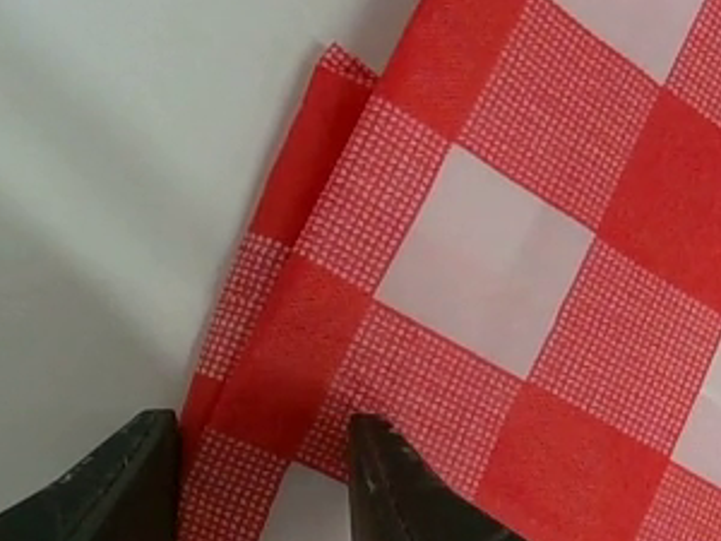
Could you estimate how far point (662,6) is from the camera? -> 175mm
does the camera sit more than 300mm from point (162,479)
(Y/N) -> N
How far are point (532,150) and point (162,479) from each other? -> 84mm
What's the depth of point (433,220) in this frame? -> 158mm
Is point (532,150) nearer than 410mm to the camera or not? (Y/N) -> Y
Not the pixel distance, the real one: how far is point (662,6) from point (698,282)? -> 50mm
